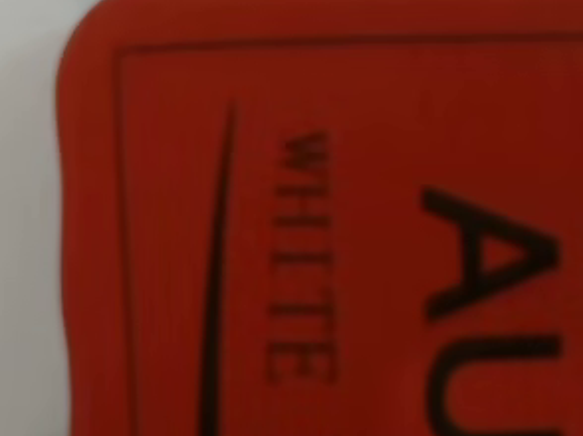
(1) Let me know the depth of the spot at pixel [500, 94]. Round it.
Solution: 0.10 m
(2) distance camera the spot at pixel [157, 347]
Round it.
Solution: 0.10 m
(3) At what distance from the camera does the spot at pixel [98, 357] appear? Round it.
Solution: 0.10 m
